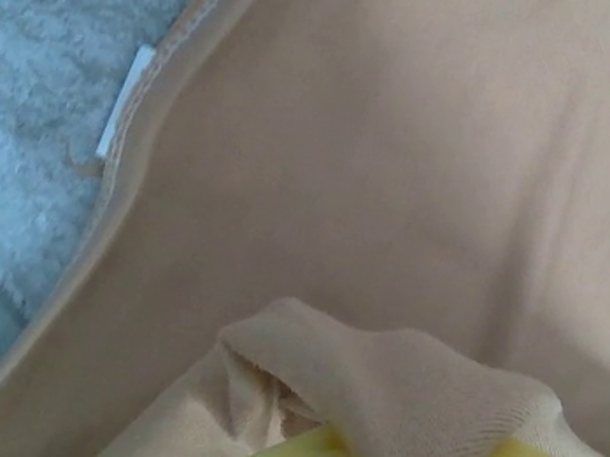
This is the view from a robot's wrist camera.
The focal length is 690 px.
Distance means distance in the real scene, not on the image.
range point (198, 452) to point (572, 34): 0.15 m
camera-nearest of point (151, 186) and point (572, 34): point (151, 186)
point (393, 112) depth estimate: 0.18 m
